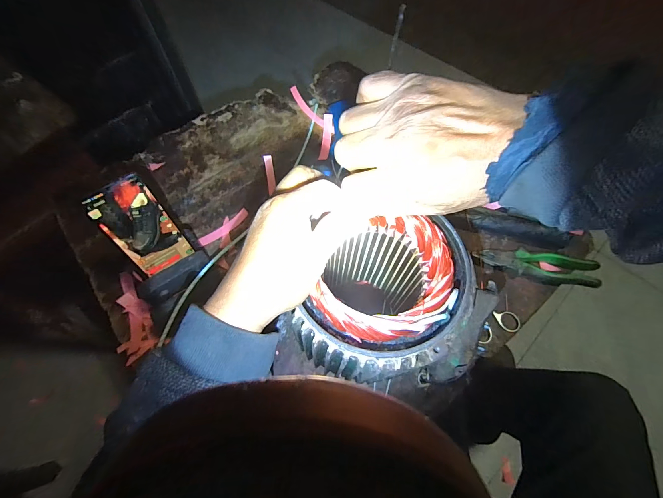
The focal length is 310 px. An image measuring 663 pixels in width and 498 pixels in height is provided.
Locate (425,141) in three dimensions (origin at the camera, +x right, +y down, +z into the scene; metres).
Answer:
(0.061, -0.070, 0.202)

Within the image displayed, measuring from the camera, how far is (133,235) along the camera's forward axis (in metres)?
0.417

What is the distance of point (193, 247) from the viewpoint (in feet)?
1.570

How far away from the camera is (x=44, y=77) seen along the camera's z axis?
81.2 centimetres

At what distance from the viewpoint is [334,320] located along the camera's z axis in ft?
0.856

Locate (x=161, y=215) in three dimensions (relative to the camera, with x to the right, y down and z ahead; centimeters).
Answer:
(-23.2, -4.6, 42.6)

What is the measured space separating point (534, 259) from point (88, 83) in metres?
1.205

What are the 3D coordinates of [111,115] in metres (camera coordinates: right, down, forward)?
(-0.687, -0.416, 0.975)

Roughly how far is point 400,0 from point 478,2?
45.4cm

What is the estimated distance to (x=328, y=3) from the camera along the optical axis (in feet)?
6.172

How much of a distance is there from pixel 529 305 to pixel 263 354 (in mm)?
445

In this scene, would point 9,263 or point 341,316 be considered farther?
point 9,263

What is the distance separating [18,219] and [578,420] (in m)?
1.157

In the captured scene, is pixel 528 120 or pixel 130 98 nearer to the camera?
pixel 528 120

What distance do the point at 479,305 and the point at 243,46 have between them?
215.0 cm

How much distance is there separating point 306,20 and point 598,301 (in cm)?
207.9

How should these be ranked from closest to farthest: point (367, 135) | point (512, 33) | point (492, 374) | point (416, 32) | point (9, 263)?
point (367, 135) < point (9, 263) < point (492, 374) < point (512, 33) < point (416, 32)

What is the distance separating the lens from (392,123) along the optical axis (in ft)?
0.685

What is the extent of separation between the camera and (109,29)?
33.19 inches

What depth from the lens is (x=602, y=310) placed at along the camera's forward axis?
1.066m

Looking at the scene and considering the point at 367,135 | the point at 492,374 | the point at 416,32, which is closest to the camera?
the point at 367,135

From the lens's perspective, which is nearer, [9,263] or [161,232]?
[161,232]

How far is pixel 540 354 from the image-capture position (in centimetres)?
101.7
